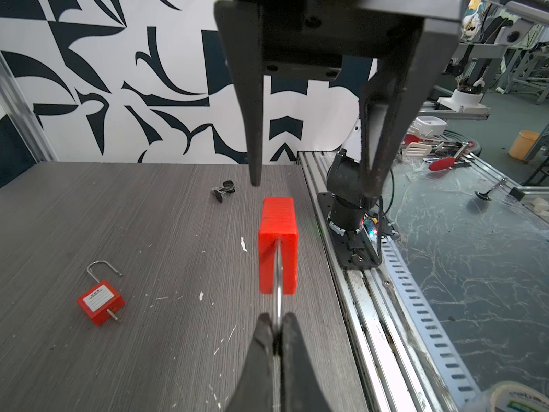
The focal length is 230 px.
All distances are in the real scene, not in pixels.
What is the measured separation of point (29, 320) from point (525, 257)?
0.81 metres

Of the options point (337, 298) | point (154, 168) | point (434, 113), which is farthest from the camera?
point (434, 113)

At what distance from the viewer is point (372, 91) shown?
14.0cm

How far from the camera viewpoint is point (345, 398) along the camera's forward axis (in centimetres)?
27.2

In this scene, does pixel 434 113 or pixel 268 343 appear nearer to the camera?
pixel 268 343

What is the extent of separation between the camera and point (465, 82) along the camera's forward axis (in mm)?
1004

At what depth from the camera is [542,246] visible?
453mm

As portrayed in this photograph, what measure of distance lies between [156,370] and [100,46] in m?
0.64

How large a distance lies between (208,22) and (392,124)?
0.57 m

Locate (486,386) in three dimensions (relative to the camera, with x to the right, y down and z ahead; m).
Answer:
(0.253, 0.202, 0.282)

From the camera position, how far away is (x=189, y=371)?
28.3 centimetres

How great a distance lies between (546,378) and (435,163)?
49.1cm

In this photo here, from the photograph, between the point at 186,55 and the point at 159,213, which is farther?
the point at 186,55

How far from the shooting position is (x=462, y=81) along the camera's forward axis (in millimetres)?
1009

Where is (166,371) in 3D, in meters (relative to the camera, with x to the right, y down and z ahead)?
(-0.128, 0.184, 0.282)

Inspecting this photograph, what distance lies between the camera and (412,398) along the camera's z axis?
0.903 feet

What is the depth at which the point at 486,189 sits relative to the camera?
1.959ft

